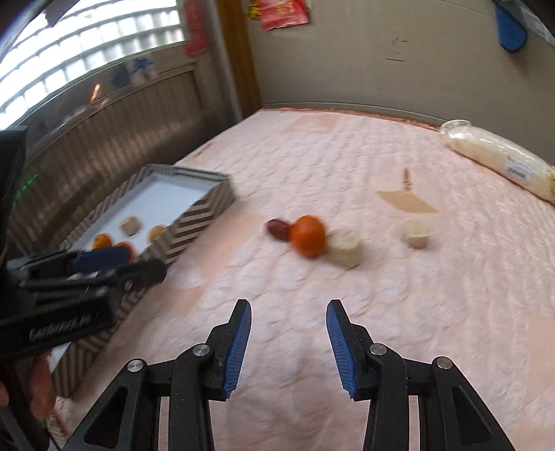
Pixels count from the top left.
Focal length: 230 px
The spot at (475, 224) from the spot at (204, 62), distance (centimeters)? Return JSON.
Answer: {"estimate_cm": 76.1}
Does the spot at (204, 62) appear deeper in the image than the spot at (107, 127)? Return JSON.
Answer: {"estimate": true}
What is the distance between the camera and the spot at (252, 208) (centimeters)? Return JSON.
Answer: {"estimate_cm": 26.1}
